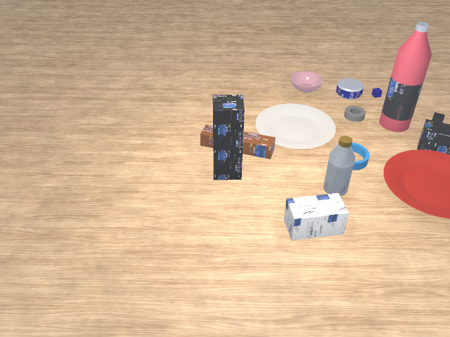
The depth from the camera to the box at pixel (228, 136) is 3.7 feet.
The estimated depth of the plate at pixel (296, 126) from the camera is 4.6 feet.
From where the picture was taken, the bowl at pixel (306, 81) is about 5.2 feet away.
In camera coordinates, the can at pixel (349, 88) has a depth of 4.9 feet.
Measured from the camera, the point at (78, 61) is 5.6 feet away.
